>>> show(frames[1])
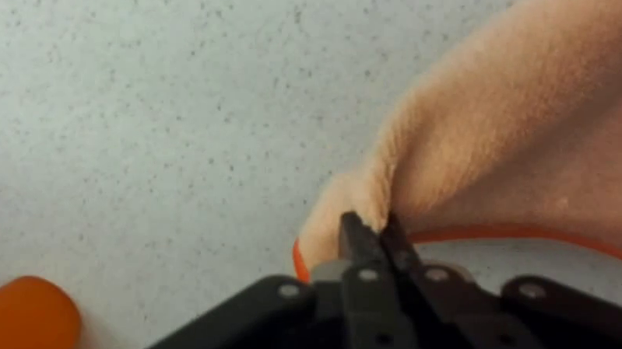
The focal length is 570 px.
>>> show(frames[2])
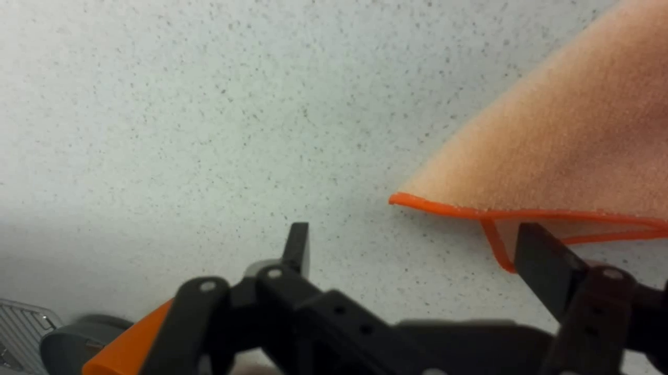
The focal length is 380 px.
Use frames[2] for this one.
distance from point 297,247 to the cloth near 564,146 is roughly 0.11 m
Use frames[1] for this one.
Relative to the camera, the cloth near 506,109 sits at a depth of 0.19 m.
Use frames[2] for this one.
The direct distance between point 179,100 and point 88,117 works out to 0.08 m.
